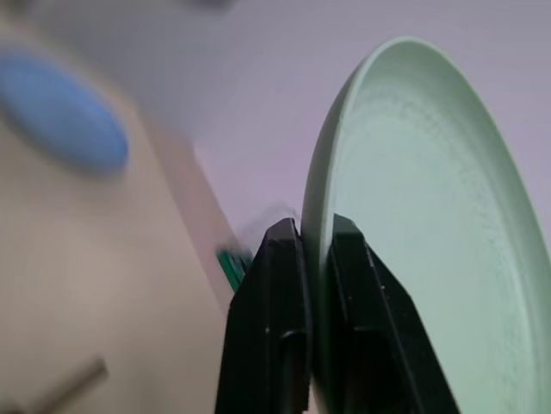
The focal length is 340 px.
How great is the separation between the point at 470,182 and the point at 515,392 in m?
0.109

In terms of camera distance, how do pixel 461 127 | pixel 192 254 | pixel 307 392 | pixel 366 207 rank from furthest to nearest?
pixel 192 254
pixel 461 127
pixel 366 207
pixel 307 392

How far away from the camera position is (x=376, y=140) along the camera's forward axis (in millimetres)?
142

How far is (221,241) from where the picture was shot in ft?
2.229

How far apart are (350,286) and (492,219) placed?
17.7 cm

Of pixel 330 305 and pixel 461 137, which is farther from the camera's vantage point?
pixel 461 137

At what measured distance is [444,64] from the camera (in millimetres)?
153

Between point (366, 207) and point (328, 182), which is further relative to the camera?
point (366, 207)

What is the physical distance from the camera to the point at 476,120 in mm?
180

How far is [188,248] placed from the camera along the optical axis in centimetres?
54.6

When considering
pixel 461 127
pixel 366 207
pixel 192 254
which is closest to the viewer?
pixel 366 207

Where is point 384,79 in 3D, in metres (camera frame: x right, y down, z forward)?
(0.046, -0.051, 0.137)

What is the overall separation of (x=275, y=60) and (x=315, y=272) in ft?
2.741

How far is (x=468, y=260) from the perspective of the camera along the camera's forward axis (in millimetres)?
184

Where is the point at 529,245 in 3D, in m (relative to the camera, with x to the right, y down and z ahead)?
(0.154, 0.023, 0.200)

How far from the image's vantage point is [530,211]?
199 millimetres

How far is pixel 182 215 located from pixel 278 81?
1.362 feet

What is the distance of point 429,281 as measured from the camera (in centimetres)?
15.9

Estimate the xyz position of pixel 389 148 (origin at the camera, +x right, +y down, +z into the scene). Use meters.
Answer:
(0.052, -0.025, 0.148)

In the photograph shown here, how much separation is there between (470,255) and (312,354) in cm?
16.1

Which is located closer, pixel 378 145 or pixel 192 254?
pixel 378 145

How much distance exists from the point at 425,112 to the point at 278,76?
2.308 feet

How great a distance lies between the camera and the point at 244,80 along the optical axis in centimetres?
84.7
